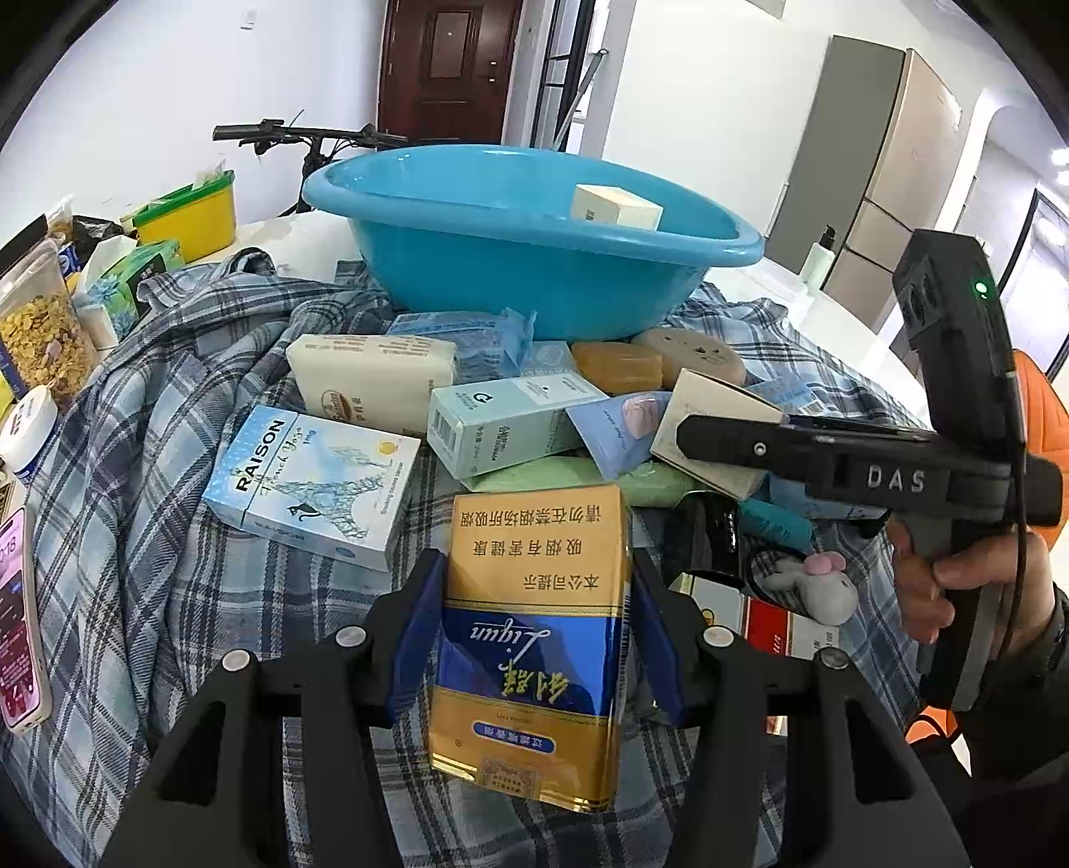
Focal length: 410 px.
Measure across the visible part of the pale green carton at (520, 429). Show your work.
Real size ≈ 3.8 cm
Edges: (512, 377), (525, 461)
Apparent size = √((525 − 512)² + (461 − 377)²) = 85 px
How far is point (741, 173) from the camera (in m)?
1.370
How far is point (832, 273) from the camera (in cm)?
129.4
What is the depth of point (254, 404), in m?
0.174
